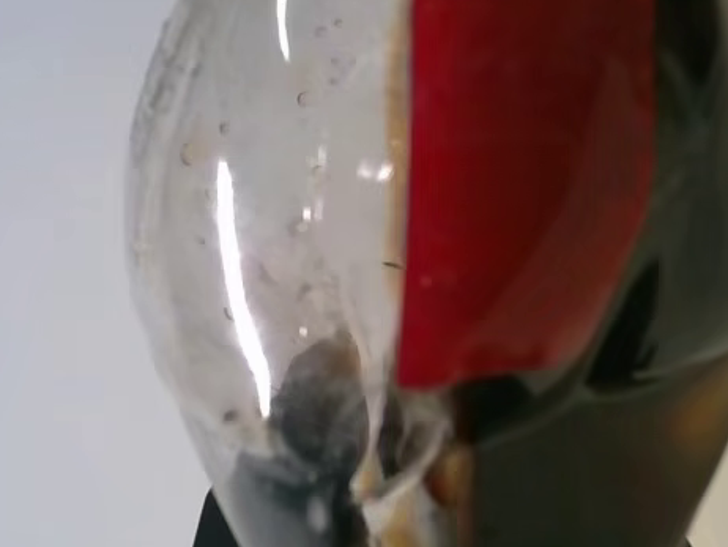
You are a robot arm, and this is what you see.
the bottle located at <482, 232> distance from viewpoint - 13.0 centimetres
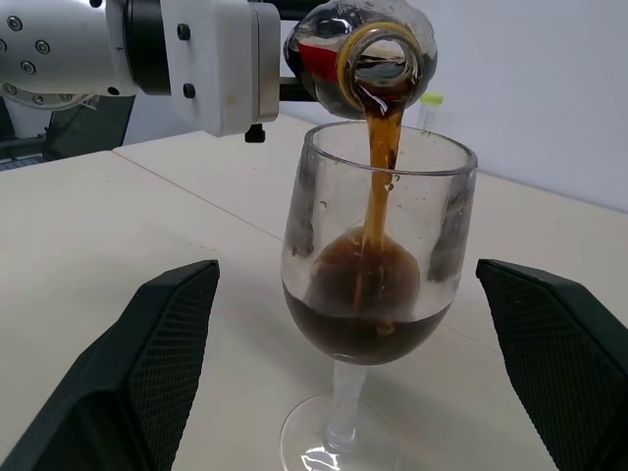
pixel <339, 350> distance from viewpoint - 14.9 centimetres
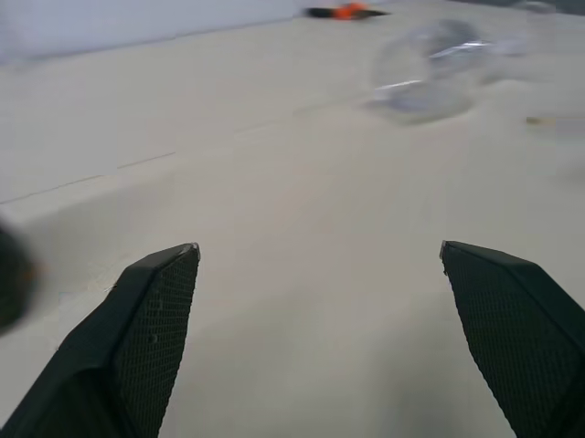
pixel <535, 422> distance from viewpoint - 6.5 centimetres
